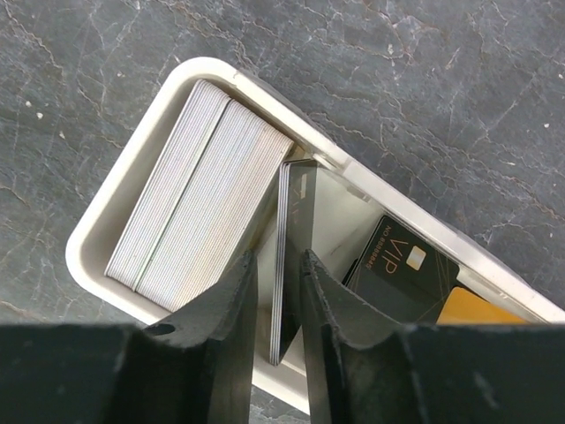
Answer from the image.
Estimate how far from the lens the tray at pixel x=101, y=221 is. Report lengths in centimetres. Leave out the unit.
14.1

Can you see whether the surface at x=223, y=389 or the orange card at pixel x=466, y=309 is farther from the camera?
orange card at pixel x=466, y=309

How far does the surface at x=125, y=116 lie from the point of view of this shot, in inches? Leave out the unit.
7.5

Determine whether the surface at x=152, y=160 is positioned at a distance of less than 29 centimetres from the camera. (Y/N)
Y

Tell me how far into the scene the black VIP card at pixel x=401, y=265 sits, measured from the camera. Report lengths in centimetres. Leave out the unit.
19.9

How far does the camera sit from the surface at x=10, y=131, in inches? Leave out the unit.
7.4

